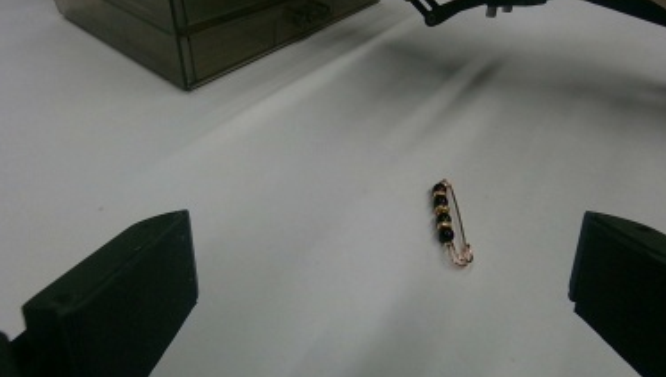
Of pixel (202, 309) and pixel (581, 90), nearest the camera position is pixel (202, 309).
Of pixel (100, 309) and pixel (482, 152), nearest the camera position is pixel (100, 309).
Of pixel (365, 201) and pixel (88, 24), nearest the camera position is pixel (365, 201).
The Euclidean distance from pixel (88, 24) to pixel (202, 309) measures 0.229m.
Pixel (482, 152) and pixel (133, 15) sit about 0.227m from each other.
The depth of pixel (133, 15) is 0.233m.
The straight-line distance between pixel (100, 309) and pixel (581, 90) is 0.366m.
